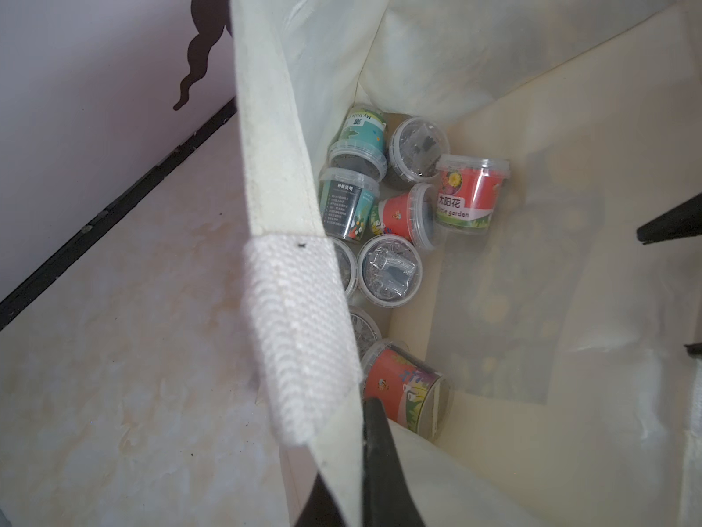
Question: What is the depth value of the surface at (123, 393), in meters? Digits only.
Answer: 0.346

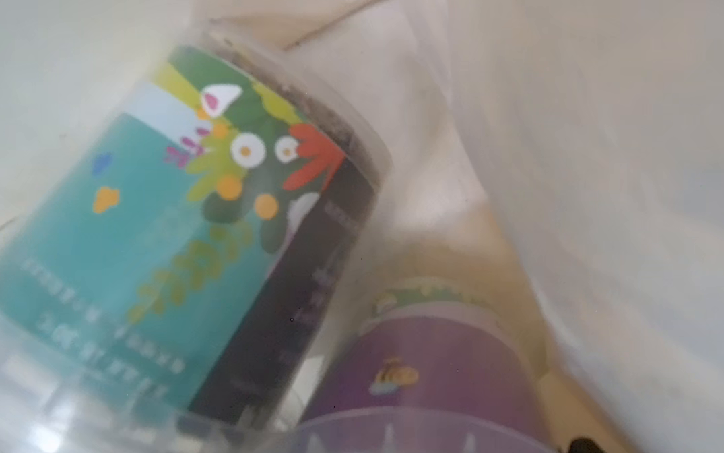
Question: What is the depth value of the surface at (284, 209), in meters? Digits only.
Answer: 0.095

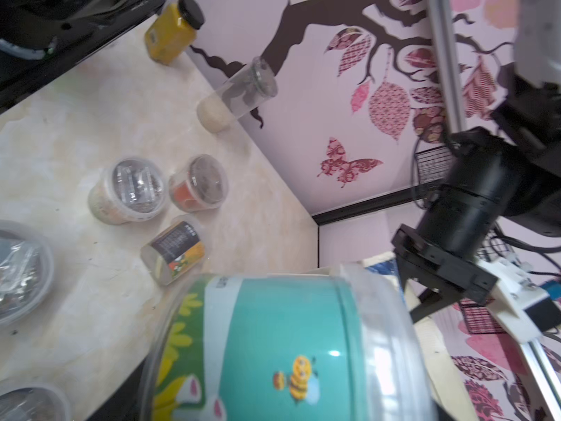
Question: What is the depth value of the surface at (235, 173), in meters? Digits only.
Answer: 0.525

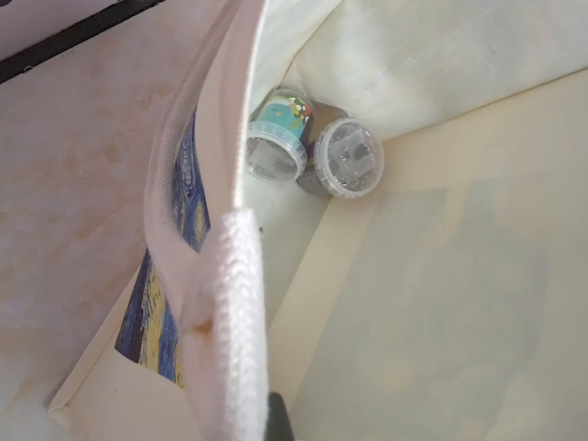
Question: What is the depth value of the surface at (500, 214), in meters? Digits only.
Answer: 0.300

